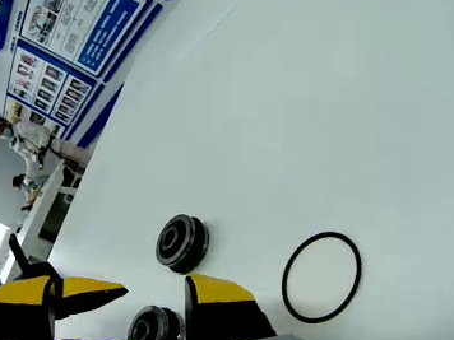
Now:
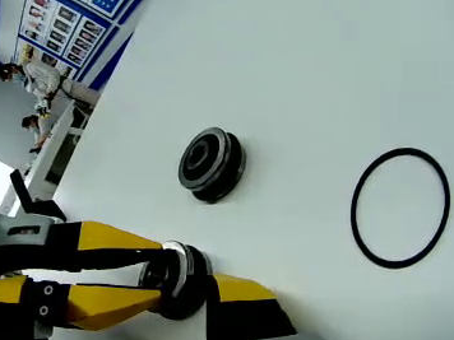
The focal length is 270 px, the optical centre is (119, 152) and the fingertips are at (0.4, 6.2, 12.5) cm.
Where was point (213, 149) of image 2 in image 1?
[181, 234]
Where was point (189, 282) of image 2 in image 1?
[165, 336]
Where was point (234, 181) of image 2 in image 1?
[199, 256]
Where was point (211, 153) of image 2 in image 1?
[179, 237]
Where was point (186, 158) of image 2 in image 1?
[161, 240]
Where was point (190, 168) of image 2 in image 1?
[164, 249]
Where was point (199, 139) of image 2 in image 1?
[170, 224]
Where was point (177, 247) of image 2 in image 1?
[155, 310]
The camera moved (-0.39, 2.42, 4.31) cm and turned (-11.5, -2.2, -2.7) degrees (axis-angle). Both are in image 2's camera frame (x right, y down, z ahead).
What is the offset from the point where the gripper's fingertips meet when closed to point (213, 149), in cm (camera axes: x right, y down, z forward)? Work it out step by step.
Same point in image 1: (181, 234)
Lens distortion: too large to triangulate
Depth ≈ 14.5 cm
Right of the camera ≈ 5.3 cm
Down from the camera ≈ -0.2 cm
Offset = (right, down, depth) - fingertips = (5.3, -0.2, 14.5) - (0.4, 6.2, 12.5) = (4.9, -6.4, 2.0) cm
Between the fingers? no
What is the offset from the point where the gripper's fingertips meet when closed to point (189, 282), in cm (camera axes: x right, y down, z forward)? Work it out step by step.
Same point in image 1: (165, 336)
Lens distortion: noticeable, but triangulation still works here
Corrected for the turn = (165, 336) rotated by (11.5, 2.2, 2.7) degrees = (164, 268)
Disparity in x = 164 - 189 = -25 px
Pixels from centre = 164 - 119 = 45 px
Depth = (focal length * move right - pixels from centre * move ahead) / disparity = (270 * (-0.39) - 45 * 4.31) / (-25) = (-105.3 - 193.95) / (-25) = -299.25 / (-25) = 12.0 cm
Right of the camera ≈ 3.4 cm
Down from the camera ≈ 6.5 cm
Offset = (right, down, depth) - fingertips = (3.4, 6.5, 12.0) - (0.4, 6.2, 12.5) = (3.0, 0.3, -0.5) cm
Between the fingers? maybe
